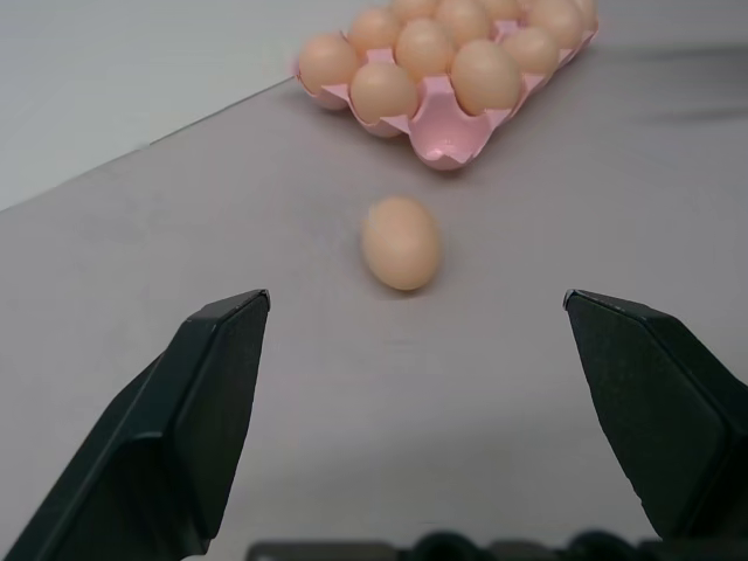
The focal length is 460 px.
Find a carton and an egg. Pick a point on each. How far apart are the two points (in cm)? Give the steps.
Carton: pixel (441, 127), depth ~ 28.7 cm
Egg: pixel (400, 242), depth ~ 21.0 cm
Offset in the image plane ~ 8.4 cm
Depth offset = 28.7 - 21.0 = 7.7 cm
Total distance = sqrt(offset in the image plane**2 + depth offset**2) = sqrt(8.4**2 + 7.7**2) = 11.4 cm
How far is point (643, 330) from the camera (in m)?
0.076
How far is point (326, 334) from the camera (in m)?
0.216
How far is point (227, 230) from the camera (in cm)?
25.1
